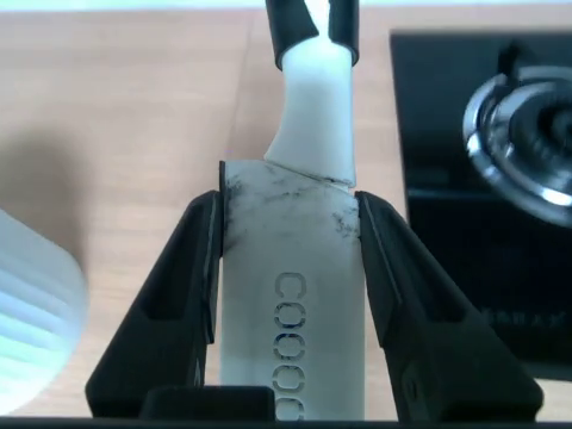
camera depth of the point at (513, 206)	41.5 centimeters
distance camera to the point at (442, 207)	41.8 centimeters
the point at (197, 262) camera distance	9.6 centimeters
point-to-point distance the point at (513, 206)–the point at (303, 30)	36.8 centimeters
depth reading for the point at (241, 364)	11.3 centimeters
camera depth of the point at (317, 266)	11.7 centimeters
